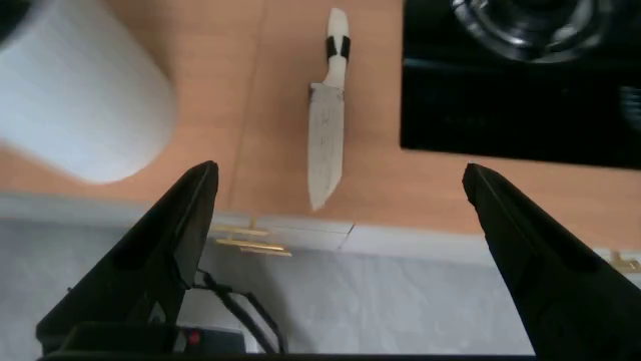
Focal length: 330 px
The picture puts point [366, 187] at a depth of 40.8 cm.
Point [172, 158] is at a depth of 41.2 cm.
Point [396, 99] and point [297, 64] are 14.5 cm apart.
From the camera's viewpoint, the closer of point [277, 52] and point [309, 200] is point [309, 200].
